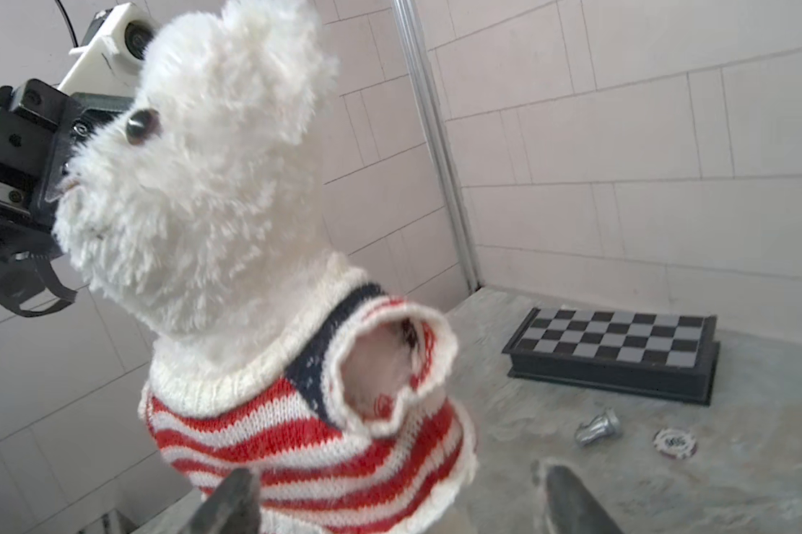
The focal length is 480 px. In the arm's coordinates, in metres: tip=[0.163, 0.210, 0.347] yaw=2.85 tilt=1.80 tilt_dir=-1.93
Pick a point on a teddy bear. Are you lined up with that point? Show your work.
Teddy bear: at (301, 366)
Going straight down, the gripper lands: below the picture
Gap right in the picture ≈ -0.034 m
Gap up in the picture ≈ 0.083 m
Picture right, in the arm's axes = (cos(yaw), sin(yaw)) = (cos(2.85), sin(2.85)) = (-0.958, 0.287)
Picture up, in the arm's axes = (-sin(yaw), cos(yaw)) = (-0.287, -0.958)
Move = gap right * picture right + gap up * picture up = -0.034 * (-0.958, 0.287) + 0.083 * (-0.287, -0.958) = (0.009, -0.089) m
Goal = tip + move = (0.163, 0.210) + (0.009, -0.089) = (0.172, 0.121) m
Distance to move = sqrt(0.009^2 + (-0.089)^2) = 0.089 m
Lined up (within 0.02 m)? 0.089 >= 0.02, so no
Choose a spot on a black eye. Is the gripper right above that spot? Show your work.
Black eye: at (142, 123)
Going straight down, the gripper lands: below the picture
Gap right in the picture ≈ -0.070 m
Gap up in the picture ≈ 0.107 m
Picture right, in the arm's axes = (cos(yaw), sin(yaw)) = (cos(2.85), sin(2.85)) = (-0.958, 0.287)
Picture up, in the arm's axes = (-sin(yaw), cos(yaw)) = (-0.287, -0.958)
Move = gap right * picture right + gap up * picture up = -0.070 * (-0.958, 0.287) + 0.107 * (-0.287, -0.958) = (0.036, -0.123) m
Goal = tip + move = (0.163, 0.210) + (0.036, -0.123) = (0.199, 0.087) m
Distance to move = sqrt(0.036^2 + (-0.123)^2) = 0.128 m
Lined up (within 0.02 m)? 0.128 >= 0.02, so no
